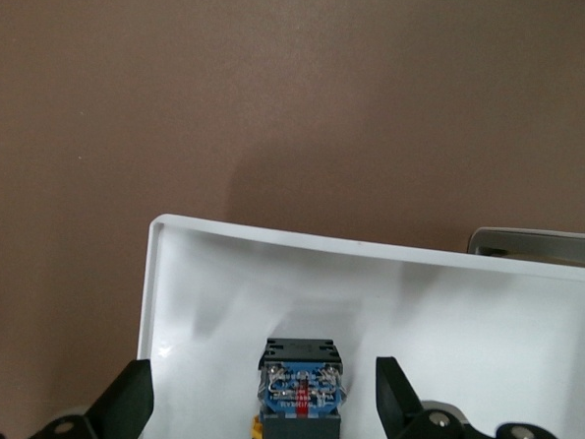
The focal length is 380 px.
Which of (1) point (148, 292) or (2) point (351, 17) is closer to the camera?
(1) point (148, 292)

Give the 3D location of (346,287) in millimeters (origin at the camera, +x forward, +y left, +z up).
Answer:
(184, -26, -33)

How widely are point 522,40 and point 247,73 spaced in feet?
0.623

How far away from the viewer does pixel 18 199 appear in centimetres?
25.2

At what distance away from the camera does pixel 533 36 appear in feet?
0.862

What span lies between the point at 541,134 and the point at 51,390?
38.5 centimetres

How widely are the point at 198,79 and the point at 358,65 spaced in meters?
0.108

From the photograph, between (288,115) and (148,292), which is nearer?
(148,292)

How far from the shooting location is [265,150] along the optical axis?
0.258 metres

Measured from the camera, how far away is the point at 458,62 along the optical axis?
0.858 feet

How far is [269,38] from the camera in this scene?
25.5 cm

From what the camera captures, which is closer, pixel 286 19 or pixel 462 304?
pixel 462 304

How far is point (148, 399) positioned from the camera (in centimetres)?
14.4

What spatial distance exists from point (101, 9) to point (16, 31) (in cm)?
5.7

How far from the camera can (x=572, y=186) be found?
270 millimetres

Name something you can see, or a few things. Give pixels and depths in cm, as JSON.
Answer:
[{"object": "button", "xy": [299, 390], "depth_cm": 15.7}]

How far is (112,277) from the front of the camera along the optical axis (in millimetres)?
257

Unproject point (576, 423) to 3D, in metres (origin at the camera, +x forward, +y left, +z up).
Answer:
(0.184, -0.139, -0.100)
